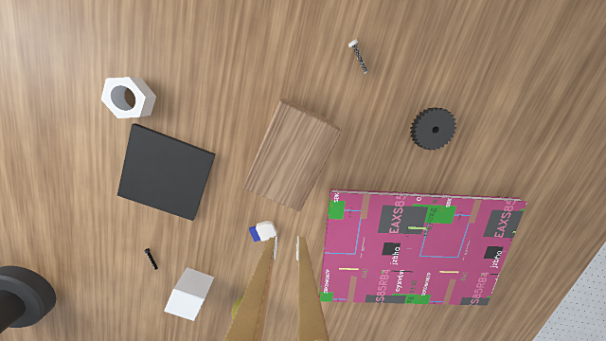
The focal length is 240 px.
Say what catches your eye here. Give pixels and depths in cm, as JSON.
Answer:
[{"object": "plug", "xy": [262, 231], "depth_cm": 30.5}, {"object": "nut", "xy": [119, 101], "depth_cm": 25.2}, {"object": "book", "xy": [416, 246], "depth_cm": 31.8}, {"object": "block", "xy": [292, 154], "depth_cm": 20.6}, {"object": "bolt", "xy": [358, 54], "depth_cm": 24.8}, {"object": "tile", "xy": [164, 172], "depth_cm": 28.1}]

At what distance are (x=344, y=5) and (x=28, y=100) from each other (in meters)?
0.35

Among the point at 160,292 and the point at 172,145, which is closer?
the point at 172,145

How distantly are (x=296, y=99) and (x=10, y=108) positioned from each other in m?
0.31

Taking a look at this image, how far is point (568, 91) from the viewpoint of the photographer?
0.893 ft

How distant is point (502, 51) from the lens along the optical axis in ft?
0.84

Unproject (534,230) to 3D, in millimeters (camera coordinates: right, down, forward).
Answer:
(318, 83, 330)

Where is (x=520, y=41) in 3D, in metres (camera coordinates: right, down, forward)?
(0.230, -0.137, 0.254)

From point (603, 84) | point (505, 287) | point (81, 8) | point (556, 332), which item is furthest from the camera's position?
point (556, 332)

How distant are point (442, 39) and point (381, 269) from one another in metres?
0.29

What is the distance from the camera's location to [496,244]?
1.054 ft

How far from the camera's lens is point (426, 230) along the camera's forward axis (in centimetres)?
31.1

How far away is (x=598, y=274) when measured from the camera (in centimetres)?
157.8

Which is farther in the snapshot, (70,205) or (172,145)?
(70,205)

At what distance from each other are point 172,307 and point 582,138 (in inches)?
21.45

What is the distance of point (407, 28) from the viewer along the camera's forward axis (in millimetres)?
248

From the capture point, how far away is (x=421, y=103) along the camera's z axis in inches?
10.70

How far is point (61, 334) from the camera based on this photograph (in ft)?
1.19
